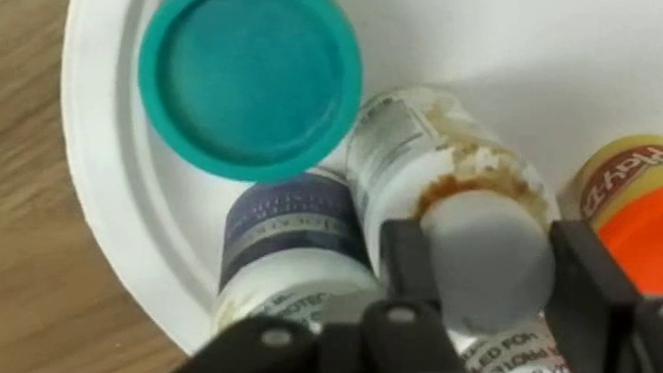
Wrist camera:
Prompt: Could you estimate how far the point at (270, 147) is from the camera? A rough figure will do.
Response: 0.20 m.

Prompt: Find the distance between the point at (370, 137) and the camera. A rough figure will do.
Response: 0.22 m.

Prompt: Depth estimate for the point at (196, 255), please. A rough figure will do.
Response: 0.27 m.

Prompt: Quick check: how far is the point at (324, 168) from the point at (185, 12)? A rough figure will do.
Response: 0.07 m.

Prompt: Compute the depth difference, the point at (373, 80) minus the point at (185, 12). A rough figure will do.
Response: 0.06 m.

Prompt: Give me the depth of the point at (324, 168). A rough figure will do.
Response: 0.24 m.

